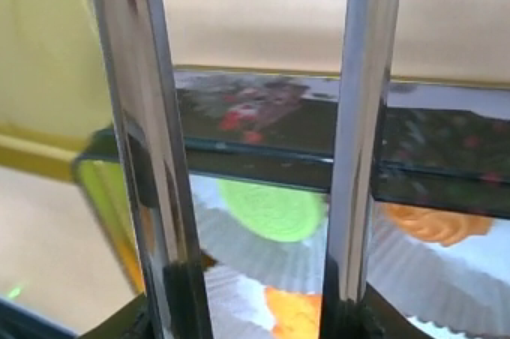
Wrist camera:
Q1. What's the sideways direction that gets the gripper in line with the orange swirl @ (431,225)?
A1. Right

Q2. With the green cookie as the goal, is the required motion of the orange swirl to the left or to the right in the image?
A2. Left

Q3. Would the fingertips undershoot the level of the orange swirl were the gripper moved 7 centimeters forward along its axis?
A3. No

